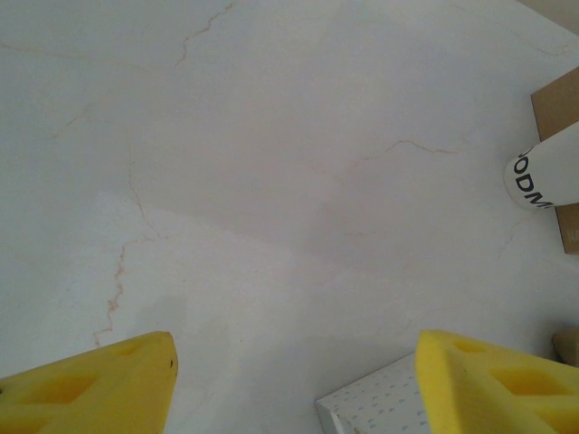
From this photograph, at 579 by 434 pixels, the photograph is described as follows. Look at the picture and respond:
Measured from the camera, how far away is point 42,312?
22.6 cm

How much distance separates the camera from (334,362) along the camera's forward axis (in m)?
0.279

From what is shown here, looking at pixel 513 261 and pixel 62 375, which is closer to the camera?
pixel 62 375

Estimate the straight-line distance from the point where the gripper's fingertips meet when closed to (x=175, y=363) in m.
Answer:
0.033

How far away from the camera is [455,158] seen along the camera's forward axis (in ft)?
1.234

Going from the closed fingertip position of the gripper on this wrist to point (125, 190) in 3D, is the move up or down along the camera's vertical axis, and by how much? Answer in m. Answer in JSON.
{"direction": "up", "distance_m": 0.054}

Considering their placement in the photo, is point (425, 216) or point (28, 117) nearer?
point (28, 117)

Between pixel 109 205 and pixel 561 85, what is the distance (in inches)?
19.35

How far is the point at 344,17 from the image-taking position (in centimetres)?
37.5

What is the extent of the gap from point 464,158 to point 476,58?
145 millimetres

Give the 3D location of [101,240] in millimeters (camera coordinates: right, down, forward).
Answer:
(-132, 17, 248)

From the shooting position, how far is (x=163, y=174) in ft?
0.895

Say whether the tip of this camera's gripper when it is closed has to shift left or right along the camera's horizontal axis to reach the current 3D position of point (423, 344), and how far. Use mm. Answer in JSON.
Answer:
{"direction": "right", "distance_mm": 32}

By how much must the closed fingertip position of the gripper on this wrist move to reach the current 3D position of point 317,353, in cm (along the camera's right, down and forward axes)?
(2.0, 7.2, 18.3)

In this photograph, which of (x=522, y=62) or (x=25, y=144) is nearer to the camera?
(x=25, y=144)

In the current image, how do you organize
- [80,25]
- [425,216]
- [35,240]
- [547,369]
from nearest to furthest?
[547,369]
[35,240]
[80,25]
[425,216]

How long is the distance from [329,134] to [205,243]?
0.153 meters

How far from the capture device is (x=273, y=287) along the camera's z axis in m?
0.279

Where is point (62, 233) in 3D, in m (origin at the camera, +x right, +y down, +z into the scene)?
(-0.155, 0.012, 0.241)

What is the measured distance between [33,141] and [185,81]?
0.122 metres

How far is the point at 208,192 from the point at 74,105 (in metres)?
0.118

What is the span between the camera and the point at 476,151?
0.389m

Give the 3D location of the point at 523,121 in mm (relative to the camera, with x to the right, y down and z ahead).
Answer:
(284, -115, 428)

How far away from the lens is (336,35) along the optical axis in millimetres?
366

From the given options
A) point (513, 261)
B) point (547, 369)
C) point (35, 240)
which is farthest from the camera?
point (513, 261)

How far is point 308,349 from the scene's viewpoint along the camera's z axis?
276 mm

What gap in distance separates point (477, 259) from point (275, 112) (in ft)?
0.799
